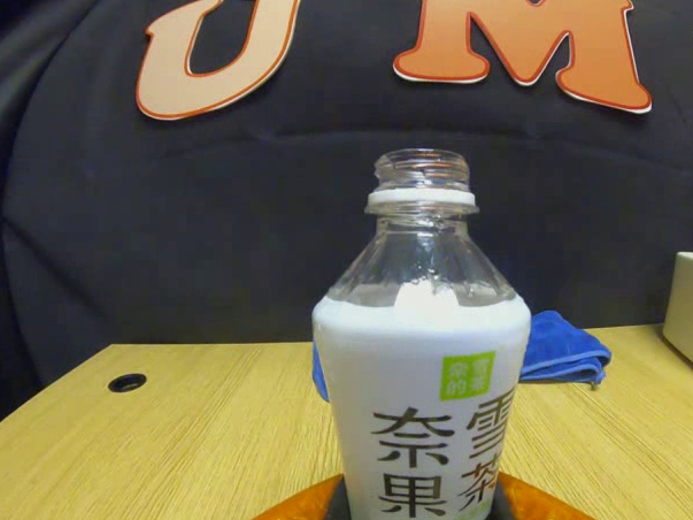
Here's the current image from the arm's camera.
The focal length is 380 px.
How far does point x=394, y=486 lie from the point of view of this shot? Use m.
The camera is 0.081 m from point x=394, y=486.

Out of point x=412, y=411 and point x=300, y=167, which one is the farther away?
My answer is point x=300, y=167.

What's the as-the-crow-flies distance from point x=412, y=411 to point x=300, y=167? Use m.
Looks like 0.456 m.

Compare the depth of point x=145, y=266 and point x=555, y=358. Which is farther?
Point x=145, y=266, by depth.

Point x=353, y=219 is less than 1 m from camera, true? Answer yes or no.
Yes

